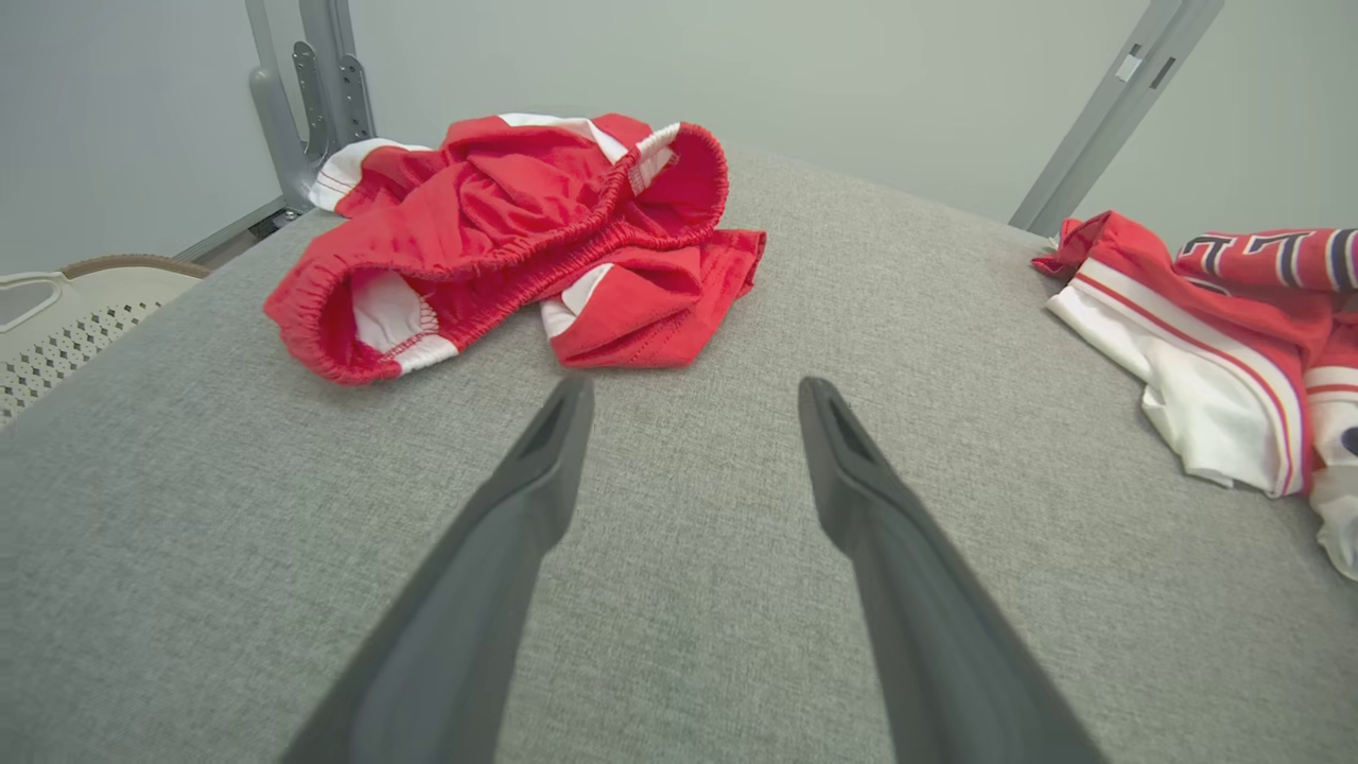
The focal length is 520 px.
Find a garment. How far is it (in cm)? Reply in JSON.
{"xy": [554, 210], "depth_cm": 22.3}
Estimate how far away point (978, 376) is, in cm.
24.2
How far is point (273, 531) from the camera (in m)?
0.145
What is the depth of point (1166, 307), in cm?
26.7
